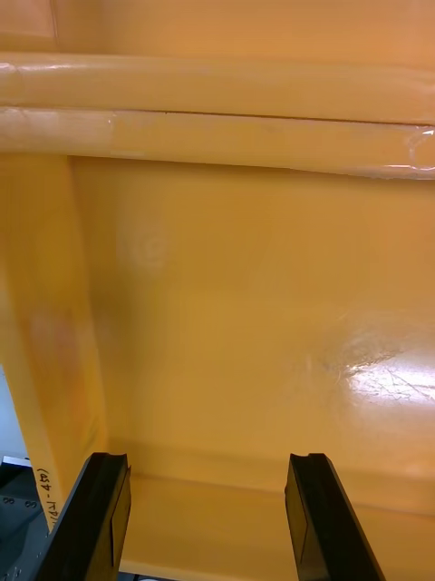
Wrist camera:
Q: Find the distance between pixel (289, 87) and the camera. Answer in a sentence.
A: The distance between the lens and pixel (289, 87) is 10.5 cm.
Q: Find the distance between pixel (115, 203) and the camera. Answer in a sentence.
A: The distance between the lens and pixel (115, 203) is 19.9 cm.
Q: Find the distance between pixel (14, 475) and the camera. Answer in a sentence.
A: The distance between the lens and pixel (14, 475) is 59.4 cm.
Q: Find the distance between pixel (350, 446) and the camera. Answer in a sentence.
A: The distance between the lens and pixel (350, 446) is 26.3 cm.
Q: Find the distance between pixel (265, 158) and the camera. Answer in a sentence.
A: The distance between the lens and pixel (265, 158) is 11.5 cm.
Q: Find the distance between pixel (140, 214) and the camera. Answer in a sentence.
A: The distance between the lens and pixel (140, 214) is 20.0 cm.
